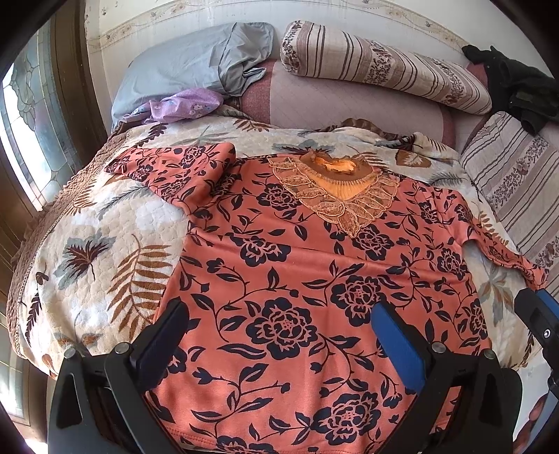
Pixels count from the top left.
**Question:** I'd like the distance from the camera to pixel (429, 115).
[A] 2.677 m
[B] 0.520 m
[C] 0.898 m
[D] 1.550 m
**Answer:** [B]

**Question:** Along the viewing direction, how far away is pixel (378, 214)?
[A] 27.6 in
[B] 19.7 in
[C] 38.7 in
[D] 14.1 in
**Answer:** [D]

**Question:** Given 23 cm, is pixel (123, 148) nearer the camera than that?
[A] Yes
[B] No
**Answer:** [B]

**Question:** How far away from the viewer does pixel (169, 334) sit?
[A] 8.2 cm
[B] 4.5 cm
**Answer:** [A]

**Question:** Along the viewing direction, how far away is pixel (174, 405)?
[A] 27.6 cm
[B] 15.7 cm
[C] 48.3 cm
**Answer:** [B]

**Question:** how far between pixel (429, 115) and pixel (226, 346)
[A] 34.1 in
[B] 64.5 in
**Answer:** [A]

